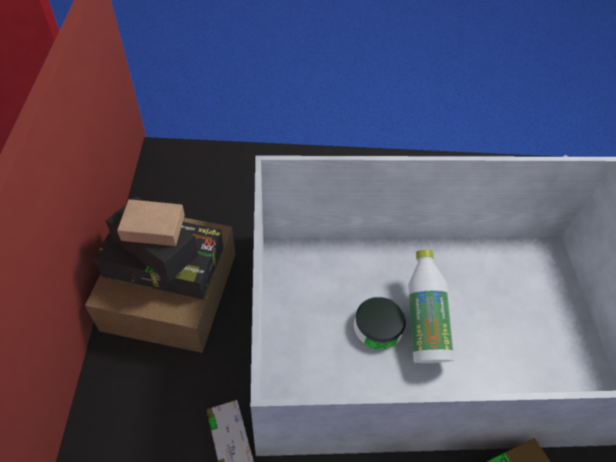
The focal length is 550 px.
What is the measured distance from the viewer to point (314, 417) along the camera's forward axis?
2.247 feet

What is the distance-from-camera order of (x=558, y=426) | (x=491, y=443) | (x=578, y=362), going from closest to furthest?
(x=558, y=426)
(x=491, y=443)
(x=578, y=362)

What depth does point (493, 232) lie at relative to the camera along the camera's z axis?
1063mm

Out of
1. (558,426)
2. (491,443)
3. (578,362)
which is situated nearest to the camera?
(558,426)

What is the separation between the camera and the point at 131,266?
0.84 m

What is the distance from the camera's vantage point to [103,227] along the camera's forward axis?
0.96 metres

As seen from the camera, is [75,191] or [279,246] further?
[279,246]

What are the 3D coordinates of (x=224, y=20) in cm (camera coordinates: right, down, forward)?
(-39.2, -98.7, 258.9)

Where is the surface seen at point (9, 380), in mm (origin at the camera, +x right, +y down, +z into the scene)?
(-355, 178, 657)

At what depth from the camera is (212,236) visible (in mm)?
877

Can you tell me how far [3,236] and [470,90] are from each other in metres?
2.12

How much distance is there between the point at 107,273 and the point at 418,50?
2.05m

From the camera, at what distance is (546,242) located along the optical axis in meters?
1.07

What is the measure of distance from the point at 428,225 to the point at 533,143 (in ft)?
4.54

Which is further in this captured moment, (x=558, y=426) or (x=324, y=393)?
(x=324, y=393)

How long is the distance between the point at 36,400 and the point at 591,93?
8.030 ft

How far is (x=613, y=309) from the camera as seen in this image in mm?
921

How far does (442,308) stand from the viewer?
88.4 centimetres

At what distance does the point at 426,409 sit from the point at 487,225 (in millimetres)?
473

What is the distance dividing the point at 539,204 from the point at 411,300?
309 millimetres

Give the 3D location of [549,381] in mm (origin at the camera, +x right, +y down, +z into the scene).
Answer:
(396, 247, 907)

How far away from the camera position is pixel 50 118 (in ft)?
2.42

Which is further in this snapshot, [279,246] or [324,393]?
[279,246]
